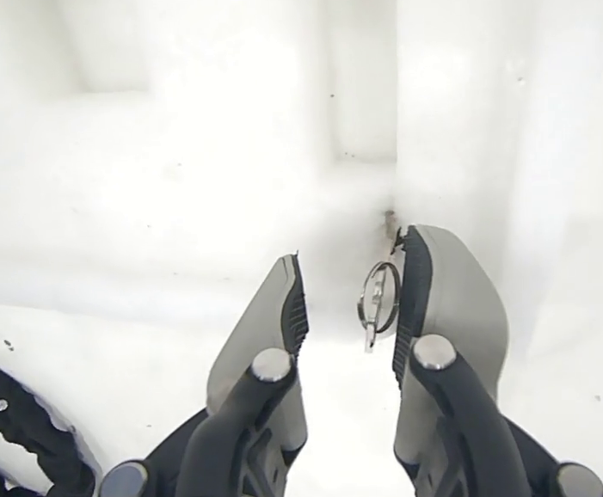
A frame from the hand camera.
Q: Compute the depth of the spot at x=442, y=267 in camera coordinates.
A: around 4.0 inches
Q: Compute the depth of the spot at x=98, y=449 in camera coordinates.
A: around 12.9 inches
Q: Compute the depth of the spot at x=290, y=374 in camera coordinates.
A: around 3.3 inches
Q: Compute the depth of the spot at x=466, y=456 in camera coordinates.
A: around 2.5 inches
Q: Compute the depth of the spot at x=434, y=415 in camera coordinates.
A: around 2.9 inches
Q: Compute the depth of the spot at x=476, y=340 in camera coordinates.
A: around 3.4 inches
